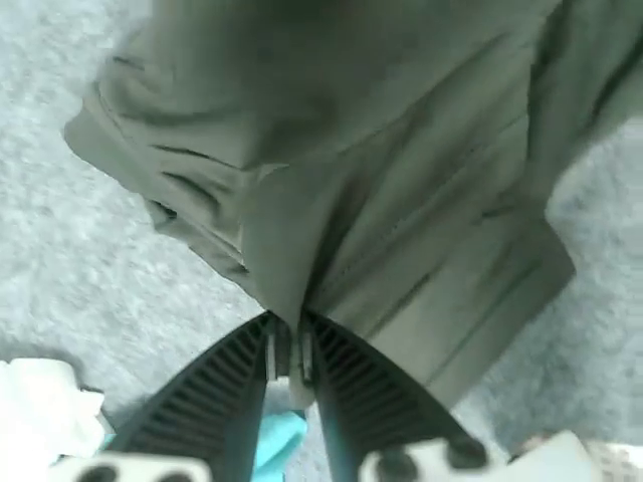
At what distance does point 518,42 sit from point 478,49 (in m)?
0.016

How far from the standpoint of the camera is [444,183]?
0.188m

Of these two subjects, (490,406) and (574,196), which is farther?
(490,406)

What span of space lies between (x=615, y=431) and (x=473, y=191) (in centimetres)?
14.4

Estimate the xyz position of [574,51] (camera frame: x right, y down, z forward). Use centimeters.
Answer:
(9.7, -7.3, 17.4)

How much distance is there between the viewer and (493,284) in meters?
0.204

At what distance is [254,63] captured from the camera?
0.180m

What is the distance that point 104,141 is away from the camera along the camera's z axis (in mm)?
197

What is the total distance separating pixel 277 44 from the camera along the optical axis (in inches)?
6.99

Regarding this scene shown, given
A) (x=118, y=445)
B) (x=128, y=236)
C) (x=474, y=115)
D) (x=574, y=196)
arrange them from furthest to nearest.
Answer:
1. (x=128, y=236)
2. (x=574, y=196)
3. (x=474, y=115)
4. (x=118, y=445)

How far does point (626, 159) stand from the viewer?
0.200 metres

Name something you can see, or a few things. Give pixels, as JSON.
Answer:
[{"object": "olive shirt", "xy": [382, 191]}]

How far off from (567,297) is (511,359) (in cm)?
4.1

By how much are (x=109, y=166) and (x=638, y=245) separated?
0.247m

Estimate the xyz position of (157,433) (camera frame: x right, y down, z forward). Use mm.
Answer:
(-30, 35, 83)

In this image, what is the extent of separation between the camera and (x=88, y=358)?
252mm

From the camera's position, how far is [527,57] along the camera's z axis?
0.582ft

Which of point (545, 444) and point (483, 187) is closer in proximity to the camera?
point (483, 187)
